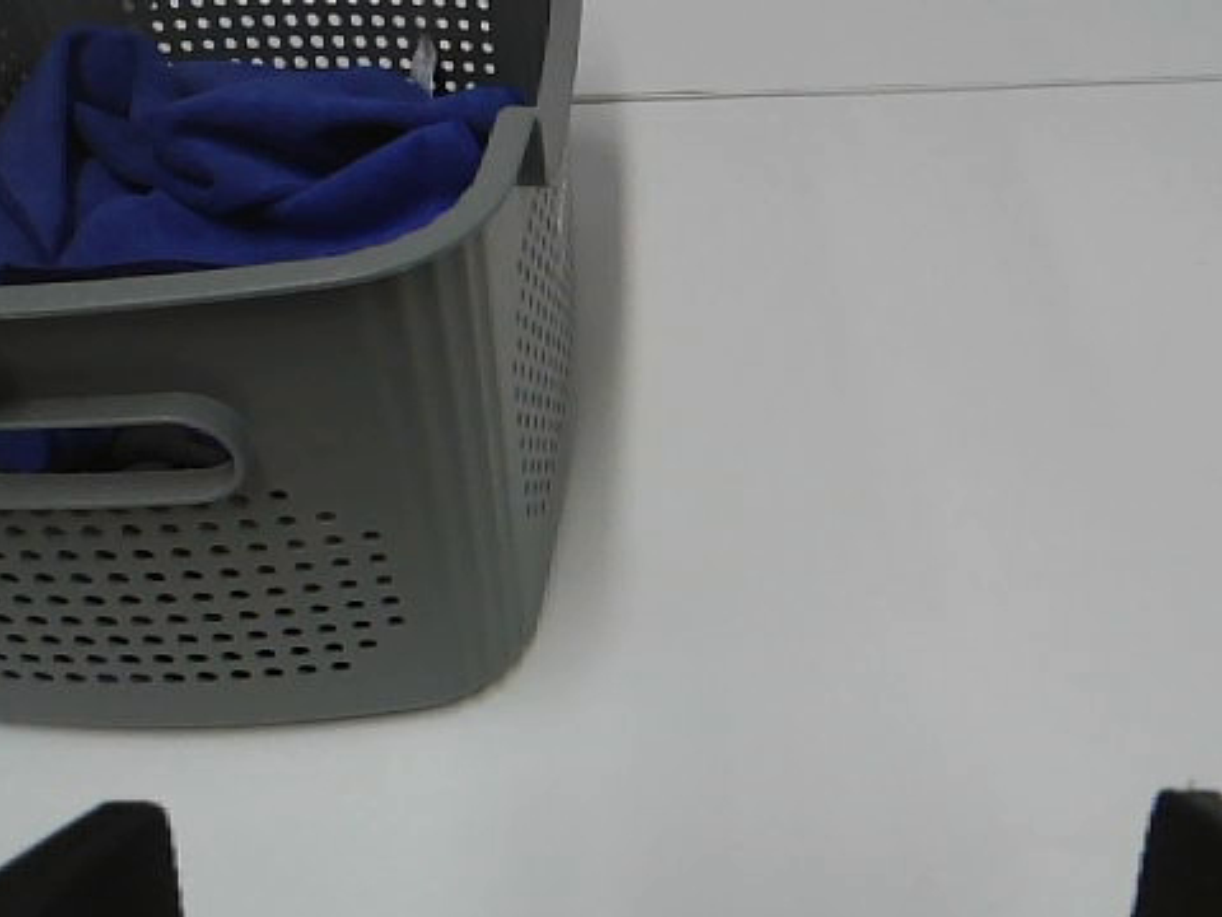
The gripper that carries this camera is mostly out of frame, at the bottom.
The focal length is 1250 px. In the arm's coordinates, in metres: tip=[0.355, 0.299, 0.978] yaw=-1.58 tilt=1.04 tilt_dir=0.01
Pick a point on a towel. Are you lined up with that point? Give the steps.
Towel: at (207, 154)
Spot straight below the gripper: below the picture
Offset right in the picture ≈ -0.174 m
Offset up in the picture ≈ 0.375 m
Picture right, in the arm's axes = (cos(yaw), sin(yaw)) = (cos(-1.58), sin(-1.58)) = (-0.009, -1.000)
Picture up, in the arm's axes = (-sin(yaw), cos(yaw)) = (1.000, -0.009)
Move = offset right × picture right + offset up × picture up = -0.174 × (-0.009, -1.000) + 0.375 × (1.000, -0.009) = (0.377, 0.171) m
New position = tip + move = (0.355, 0.299) + (0.377, 0.171) = (0.732, 0.470) m
Length of the move = √(0.377² + 0.171²) = 0.414 m
Lined up (within 0.02 m)? 0.414 ≥ 0.02, so no
